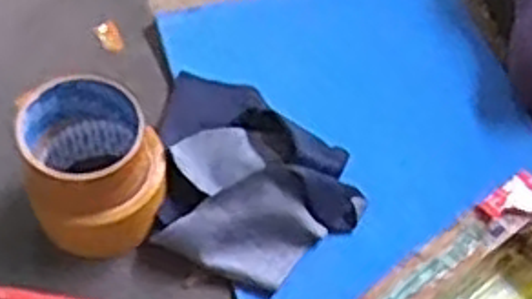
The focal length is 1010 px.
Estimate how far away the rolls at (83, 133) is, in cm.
68.9
